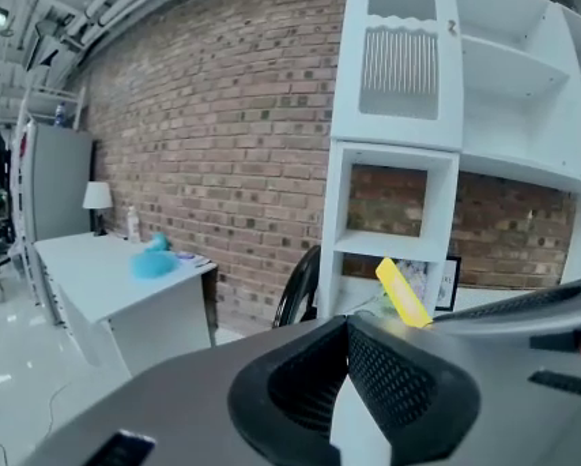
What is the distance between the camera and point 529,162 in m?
0.256

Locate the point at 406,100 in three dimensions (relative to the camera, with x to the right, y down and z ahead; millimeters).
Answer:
(241, -295, 347)

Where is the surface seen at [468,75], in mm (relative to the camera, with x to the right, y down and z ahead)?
(531, -500, 376)

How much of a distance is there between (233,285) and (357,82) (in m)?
0.975

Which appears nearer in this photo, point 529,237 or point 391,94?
point 391,94

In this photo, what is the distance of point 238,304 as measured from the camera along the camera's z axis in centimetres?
103.5

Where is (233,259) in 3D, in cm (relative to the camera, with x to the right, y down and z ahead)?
(-27.1, 12.6, 99.4)

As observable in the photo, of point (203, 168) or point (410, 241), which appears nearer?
point (410, 241)

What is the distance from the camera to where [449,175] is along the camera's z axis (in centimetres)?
35.5

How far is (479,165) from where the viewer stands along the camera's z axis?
0.385 meters

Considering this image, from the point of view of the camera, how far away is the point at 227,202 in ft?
3.115

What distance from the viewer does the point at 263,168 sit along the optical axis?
85.1 cm

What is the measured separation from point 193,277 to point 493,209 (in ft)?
4.135

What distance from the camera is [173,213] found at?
1108mm

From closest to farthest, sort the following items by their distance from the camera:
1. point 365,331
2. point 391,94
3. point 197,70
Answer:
point 365,331, point 391,94, point 197,70

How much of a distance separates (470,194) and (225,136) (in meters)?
1.060

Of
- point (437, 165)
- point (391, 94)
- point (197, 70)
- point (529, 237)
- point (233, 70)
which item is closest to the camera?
point (391, 94)

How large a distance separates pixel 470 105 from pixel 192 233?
1340 mm

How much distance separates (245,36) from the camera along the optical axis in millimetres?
780

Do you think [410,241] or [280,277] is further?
[280,277]

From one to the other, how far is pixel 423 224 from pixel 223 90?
1.044 meters

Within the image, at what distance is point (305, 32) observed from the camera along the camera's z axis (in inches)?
26.43

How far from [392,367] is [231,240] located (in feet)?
3.165
